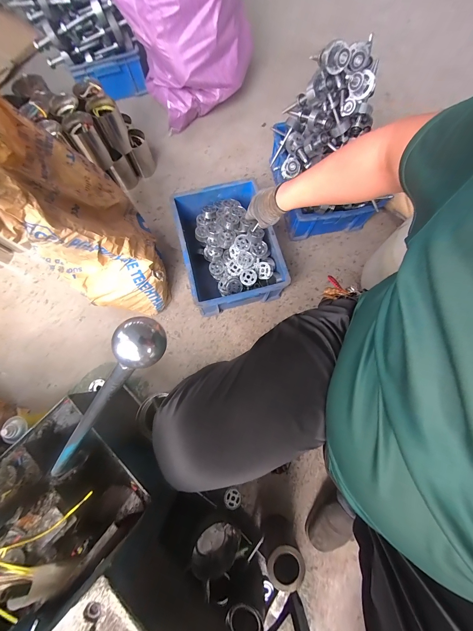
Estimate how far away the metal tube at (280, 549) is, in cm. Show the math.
Edge pixels: (270, 515), (292, 592)
Actual size ≈ 20.7 cm
Size in the image = √((292 − 270)² + (592 − 515)²) = 80 px
Focal length ≈ 240 px
Distance = focal length × actual size / size in the image = 240 × 20.7 / 80 = 62.1 cm
